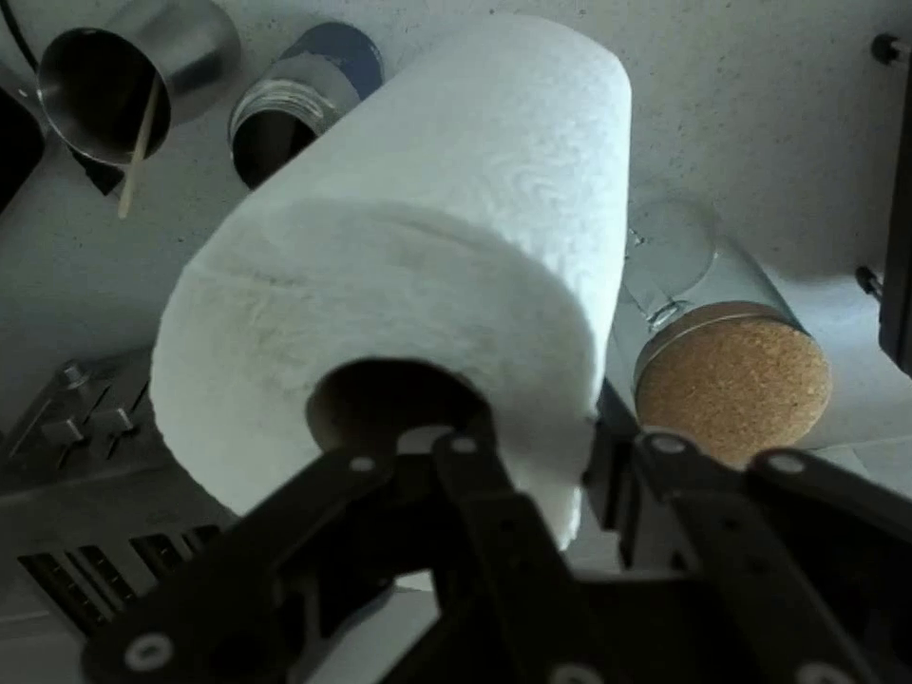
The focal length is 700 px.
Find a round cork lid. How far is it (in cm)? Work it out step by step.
Pixel: (735, 381)
Edges: (661, 347), (815, 421)
Apparent size = sqrt((815 - 661)**2 + (421 - 347)**2) = 171 px
Actual size ~ 11.1 cm
Depth = focal length * actual size / apparent size = 700 * 11.1 / 171 = 45.4 cm
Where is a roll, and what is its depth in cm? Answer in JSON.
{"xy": [393, 300], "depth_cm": 13.9}
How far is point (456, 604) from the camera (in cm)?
9.1
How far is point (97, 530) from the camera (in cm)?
57.5
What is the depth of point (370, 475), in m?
0.118
